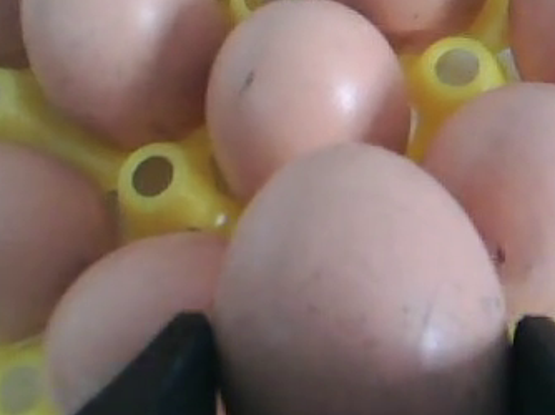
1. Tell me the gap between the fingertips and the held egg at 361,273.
About 0.026 meters
